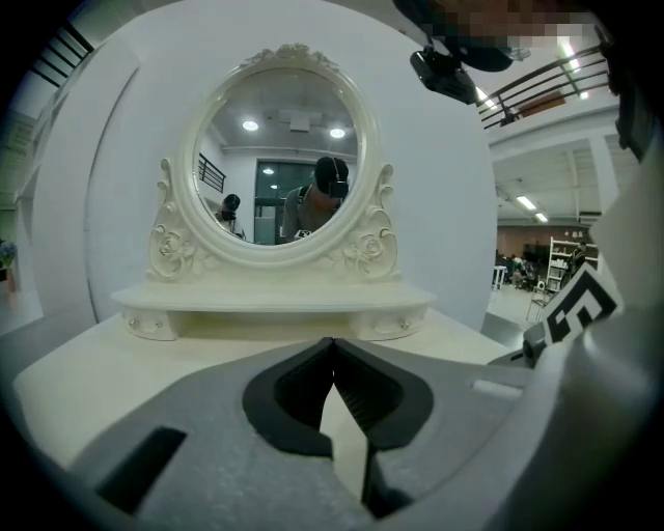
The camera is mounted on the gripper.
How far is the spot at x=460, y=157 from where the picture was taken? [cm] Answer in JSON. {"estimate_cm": 42.8}
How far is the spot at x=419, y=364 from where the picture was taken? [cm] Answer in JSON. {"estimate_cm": 6.2}
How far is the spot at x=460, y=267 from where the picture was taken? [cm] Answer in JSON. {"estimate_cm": 47.8}
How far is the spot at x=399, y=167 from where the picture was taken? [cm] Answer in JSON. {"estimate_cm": 38.1}
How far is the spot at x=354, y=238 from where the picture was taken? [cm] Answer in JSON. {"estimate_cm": 34.2}
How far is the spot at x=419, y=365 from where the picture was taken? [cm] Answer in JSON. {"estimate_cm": 6.1}
